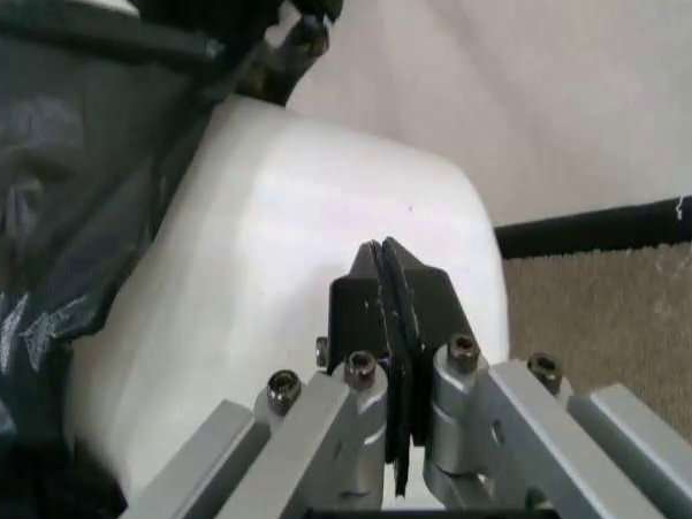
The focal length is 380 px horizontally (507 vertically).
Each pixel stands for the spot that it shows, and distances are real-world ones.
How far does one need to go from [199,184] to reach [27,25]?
87 mm

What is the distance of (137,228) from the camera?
15.4 centimetres

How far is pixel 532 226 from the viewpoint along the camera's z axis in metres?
0.491

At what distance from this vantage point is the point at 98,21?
0.165m

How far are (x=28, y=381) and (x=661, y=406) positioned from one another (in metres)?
0.507

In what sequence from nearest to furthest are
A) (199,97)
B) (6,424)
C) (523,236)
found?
(6,424)
(199,97)
(523,236)

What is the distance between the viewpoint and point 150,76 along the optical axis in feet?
0.552

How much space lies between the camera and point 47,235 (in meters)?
0.140

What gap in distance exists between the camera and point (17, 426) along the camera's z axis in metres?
0.127

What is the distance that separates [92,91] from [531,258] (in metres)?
0.516

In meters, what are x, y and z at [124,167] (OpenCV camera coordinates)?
(-0.095, -0.030, 0.157)

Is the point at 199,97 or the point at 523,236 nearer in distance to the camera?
the point at 199,97

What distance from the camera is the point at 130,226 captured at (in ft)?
0.502

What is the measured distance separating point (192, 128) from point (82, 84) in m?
0.047

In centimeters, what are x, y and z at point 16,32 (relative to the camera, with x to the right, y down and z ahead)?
(-14.5, -7.5, 15.9)

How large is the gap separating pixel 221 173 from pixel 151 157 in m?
0.035

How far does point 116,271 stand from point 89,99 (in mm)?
61

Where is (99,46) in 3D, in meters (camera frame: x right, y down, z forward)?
(-0.111, -0.072, 0.164)

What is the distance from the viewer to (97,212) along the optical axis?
0.490 feet

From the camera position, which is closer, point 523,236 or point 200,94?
point 200,94

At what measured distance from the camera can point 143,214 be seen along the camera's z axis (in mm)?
156

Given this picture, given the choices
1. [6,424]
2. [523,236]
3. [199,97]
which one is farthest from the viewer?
[523,236]

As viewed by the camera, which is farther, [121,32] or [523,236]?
[523,236]
